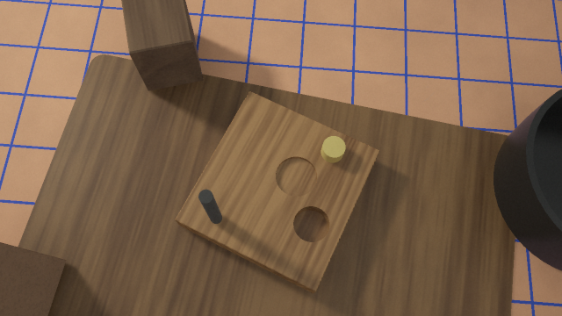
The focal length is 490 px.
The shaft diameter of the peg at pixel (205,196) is 8 mm.
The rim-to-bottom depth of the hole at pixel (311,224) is 12 mm.
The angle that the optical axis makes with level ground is 71 degrees.
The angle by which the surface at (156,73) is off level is 90 degrees.
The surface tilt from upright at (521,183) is 1 degree.
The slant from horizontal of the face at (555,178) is 0 degrees.
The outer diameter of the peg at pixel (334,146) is 16 mm.
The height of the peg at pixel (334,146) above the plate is 11 mm.
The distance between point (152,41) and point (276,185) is 132 mm.
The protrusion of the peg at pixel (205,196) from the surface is 58 mm.
